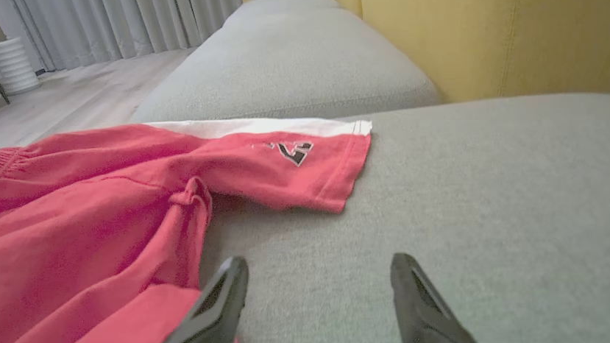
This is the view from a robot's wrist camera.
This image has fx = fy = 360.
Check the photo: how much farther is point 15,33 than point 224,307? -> Roughly 3201 mm
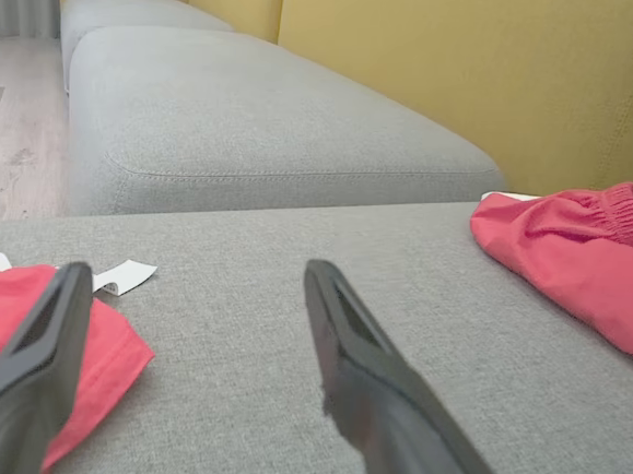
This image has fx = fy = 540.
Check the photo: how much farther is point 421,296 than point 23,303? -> Roughly 99 mm
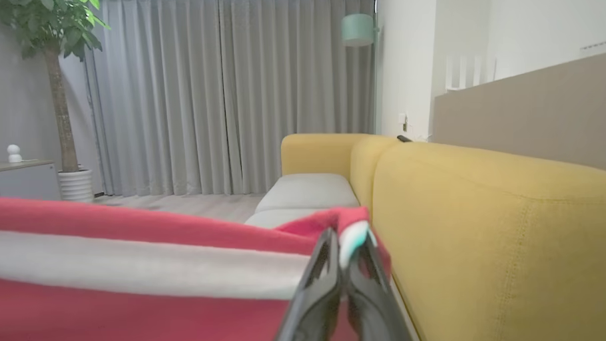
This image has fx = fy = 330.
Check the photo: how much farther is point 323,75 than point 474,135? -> Roughly 2368 mm
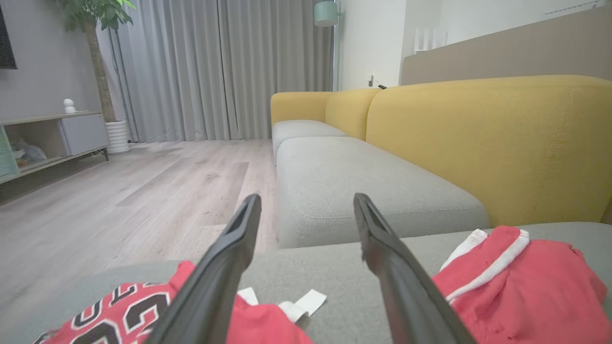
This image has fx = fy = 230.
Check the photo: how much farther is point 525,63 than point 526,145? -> Roughly 263 mm
